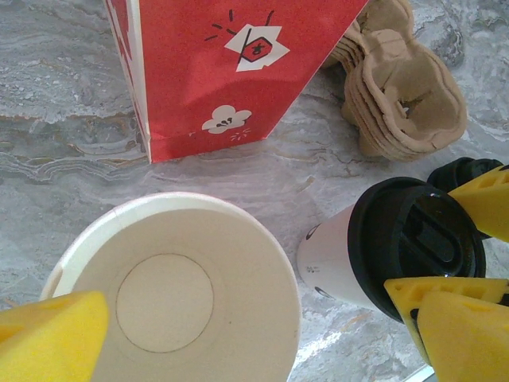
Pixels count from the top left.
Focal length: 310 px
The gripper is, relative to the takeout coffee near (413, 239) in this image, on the left.
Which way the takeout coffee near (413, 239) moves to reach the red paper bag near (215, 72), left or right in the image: left.
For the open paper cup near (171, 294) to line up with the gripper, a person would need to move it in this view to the right.
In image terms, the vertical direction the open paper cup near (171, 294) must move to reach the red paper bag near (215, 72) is up.
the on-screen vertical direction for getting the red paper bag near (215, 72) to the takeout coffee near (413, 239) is down
